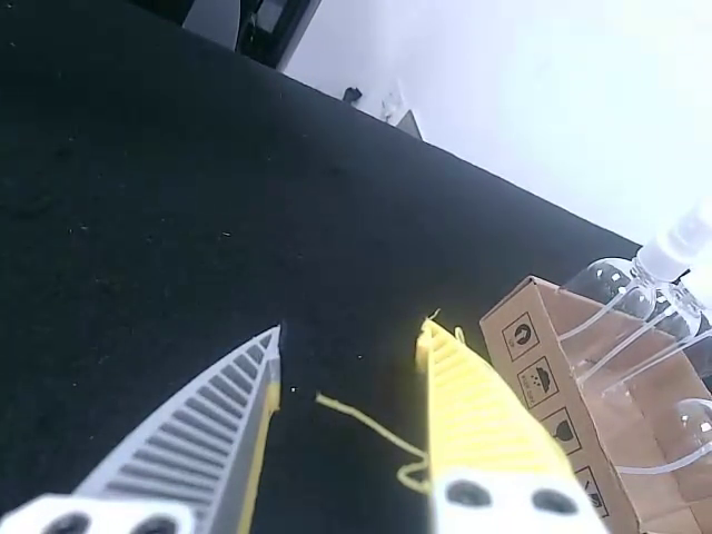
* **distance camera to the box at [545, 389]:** 28 centimeters
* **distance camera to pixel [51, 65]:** 28 centimeters
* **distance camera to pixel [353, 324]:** 28 centimeters
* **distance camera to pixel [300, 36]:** 171 centimeters
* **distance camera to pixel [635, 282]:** 27 centimeters
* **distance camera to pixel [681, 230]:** 25 centimeters
